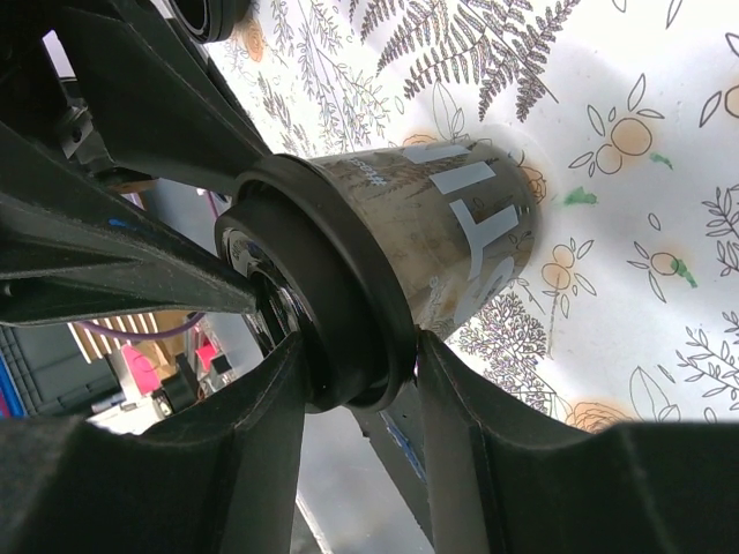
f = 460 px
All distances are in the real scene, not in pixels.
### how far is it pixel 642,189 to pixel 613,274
3.3 cm.

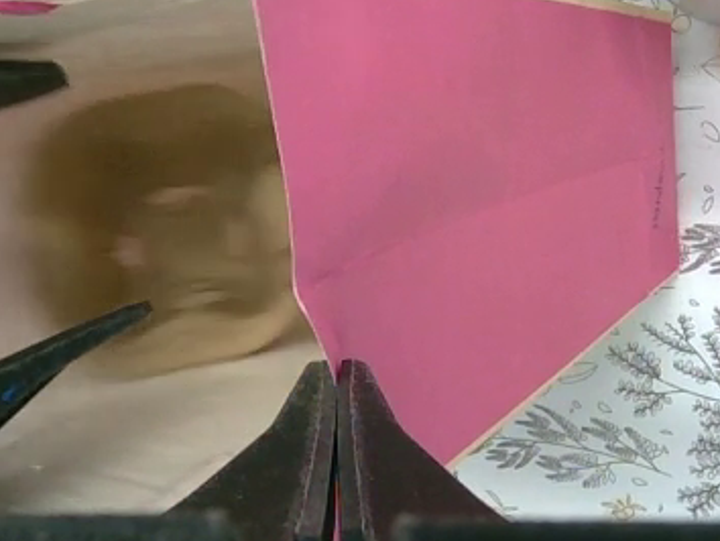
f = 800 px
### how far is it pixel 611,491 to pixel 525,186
21.8 cm.

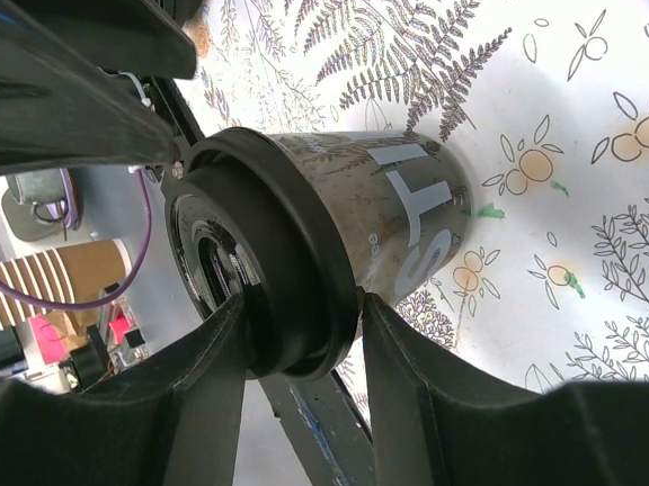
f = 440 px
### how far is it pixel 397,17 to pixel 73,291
59.4 cm.

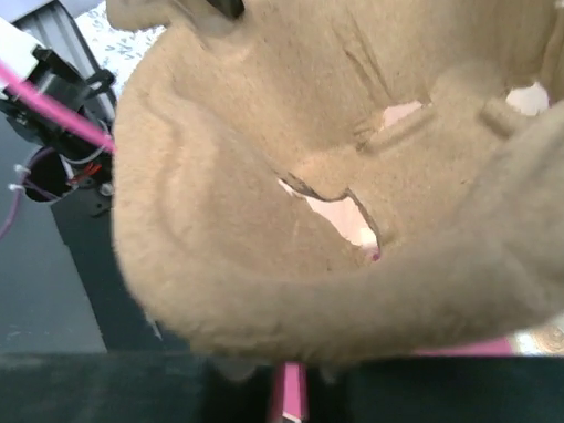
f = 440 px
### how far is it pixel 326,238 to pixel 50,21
78.5 cm.

